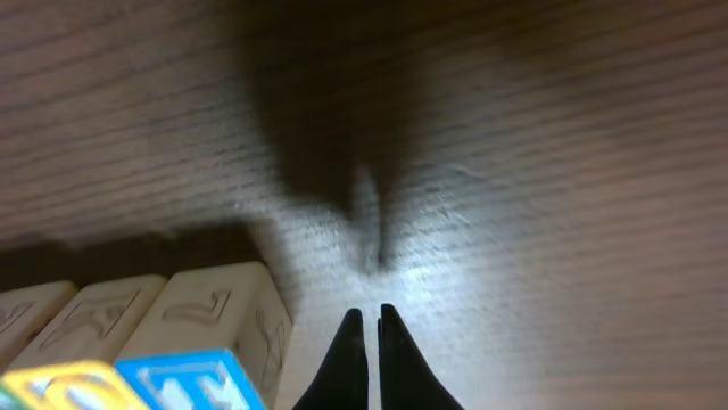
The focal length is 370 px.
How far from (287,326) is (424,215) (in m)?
0.056

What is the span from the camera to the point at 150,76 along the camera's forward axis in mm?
81

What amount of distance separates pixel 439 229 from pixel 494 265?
0.80 inches

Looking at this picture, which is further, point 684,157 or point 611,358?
point 611,358

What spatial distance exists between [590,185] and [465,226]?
1.23 inches

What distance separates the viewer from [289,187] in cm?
9.3

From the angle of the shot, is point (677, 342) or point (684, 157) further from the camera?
point (677, 342)

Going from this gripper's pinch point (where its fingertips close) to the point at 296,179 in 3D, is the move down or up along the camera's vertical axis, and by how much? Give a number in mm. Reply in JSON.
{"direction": "up", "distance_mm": 41}

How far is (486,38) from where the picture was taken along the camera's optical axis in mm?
74

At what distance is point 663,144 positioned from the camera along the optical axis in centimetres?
8.4

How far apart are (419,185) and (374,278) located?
0.032 metres

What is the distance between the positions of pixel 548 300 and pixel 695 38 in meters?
0.072

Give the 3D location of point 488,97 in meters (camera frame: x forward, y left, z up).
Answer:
(0.080, -0.028, 0.023)

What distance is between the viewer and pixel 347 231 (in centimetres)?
10.0

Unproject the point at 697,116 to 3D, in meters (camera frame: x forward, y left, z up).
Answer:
(0.080, -0.074, 0.019)

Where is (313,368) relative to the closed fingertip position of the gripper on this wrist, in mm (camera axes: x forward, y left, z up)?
(35, 16, -23)

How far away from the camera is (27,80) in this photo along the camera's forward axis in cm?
8.2

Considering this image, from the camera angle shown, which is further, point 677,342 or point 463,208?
point 677,342

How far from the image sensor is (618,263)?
101 millimetres

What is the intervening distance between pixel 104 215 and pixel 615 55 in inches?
5.10

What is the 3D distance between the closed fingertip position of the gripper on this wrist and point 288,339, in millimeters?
30

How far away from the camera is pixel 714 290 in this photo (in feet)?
0.343

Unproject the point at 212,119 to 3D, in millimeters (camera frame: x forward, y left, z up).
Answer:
(85, 34, 19)

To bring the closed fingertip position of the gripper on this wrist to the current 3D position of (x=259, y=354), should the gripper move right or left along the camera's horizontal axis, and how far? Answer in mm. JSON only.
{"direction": "left", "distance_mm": 25}

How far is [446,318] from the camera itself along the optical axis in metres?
0.115
